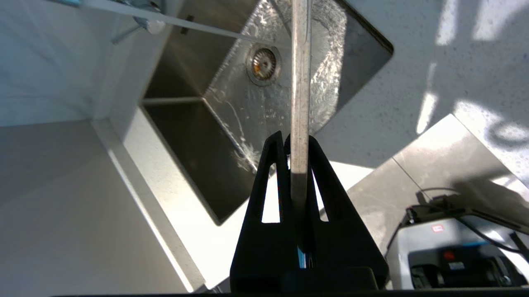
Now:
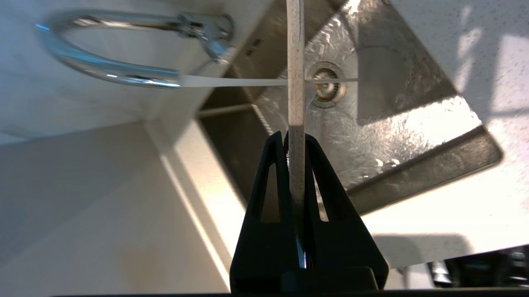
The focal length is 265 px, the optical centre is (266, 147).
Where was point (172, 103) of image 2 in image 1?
[118, 95]
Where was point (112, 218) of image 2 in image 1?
[48, 213]
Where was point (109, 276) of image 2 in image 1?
[38, 273]
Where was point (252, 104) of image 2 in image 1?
[202, 98]
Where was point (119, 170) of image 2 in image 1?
[60, 166]
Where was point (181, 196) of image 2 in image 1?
[131, 192]
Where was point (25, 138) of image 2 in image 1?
out of view
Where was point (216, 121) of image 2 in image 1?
[164, 111]
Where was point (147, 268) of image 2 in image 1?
[87, 265]
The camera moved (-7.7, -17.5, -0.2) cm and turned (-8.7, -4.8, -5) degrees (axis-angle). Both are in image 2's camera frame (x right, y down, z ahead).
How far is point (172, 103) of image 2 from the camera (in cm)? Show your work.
Match in image 1: (118, 95)
Lens distortion: small
Corrected for the turn = (118, 95) rotated by (8.7, 4.8, 5) degrees = (147, 43)
Shift in y = 43 - 103 = -60 px
Pixels from centre = 43 - 147 = -104 px
Depth = (focal length * move down - pixels from centre * move ahead) / shift = (265 * (-17.5) - (-104) * (-0.2)) / (-60) = (-4637.5 - 20.8) / (-60) = -4658.3 / (-60) = 77.6 cm
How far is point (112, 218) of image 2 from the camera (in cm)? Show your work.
Match in image 1: (48, 213)
Lens distortion: small
Corrected for the turn = (48, 213) rotated by (8.7, 4.8, 5) degrees = (84, 152)
Shift in y = 152 - 218 = -66 px
Pixels from centre = 152 - 147 = 5 px
Depth = (focal length * move down - pixels from centre * move ahead) / shift = (265 * (-17.5) - 5 * (-0.2)) / (-66) = (-4637.5 - (-1)) / (-66) = -4636.5 / (-66) = 70.2 cm
